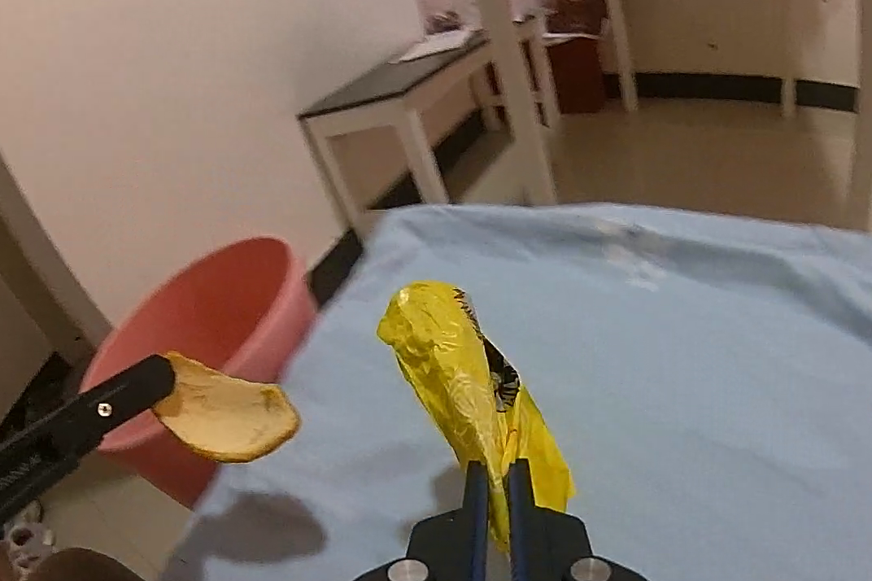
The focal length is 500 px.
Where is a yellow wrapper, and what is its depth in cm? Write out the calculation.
Position in the image: (468, 387)
Opposite edges: (438, 426), (519, 380)
Size in pixels = √((519 − 438)² + (426 − 380)²) = 93 px
Physical size ≈ 2.6 cm
Distance = focal length × physical size ÷ size in pixels = 500 × 2.6 ÷ 93 = 14.0 cm
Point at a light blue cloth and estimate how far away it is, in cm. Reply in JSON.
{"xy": [870, 435], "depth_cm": 17.4}
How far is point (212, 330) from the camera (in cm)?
42.7
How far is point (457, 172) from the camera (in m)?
1.61
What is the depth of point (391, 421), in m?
0.25
